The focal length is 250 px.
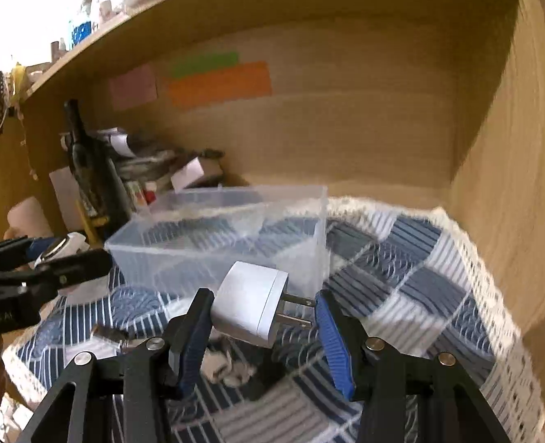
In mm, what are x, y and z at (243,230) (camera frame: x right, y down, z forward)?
(-45, 14, 397)

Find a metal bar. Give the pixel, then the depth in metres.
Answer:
(110, 333), 0.214 metres

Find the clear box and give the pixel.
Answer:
(225, 233)

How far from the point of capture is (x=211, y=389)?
174 millimetres

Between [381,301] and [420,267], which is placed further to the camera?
[420,267]

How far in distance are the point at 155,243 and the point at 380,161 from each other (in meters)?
0.39

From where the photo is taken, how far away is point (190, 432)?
136 millimetres

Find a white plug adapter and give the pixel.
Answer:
(249, 307)

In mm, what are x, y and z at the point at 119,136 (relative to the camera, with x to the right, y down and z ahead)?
(-263, -152, 361)

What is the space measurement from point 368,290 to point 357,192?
221 millimetres

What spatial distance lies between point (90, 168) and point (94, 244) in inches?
6.89

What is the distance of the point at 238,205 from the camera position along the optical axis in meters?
0.40

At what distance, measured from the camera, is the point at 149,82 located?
1.374 ft

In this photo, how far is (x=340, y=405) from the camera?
14.9cm

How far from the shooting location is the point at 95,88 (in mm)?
445

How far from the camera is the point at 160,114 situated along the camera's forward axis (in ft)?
1.48

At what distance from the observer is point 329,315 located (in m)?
0.09

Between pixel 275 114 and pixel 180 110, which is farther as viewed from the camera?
pixel 180 110

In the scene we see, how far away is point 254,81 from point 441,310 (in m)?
0.43
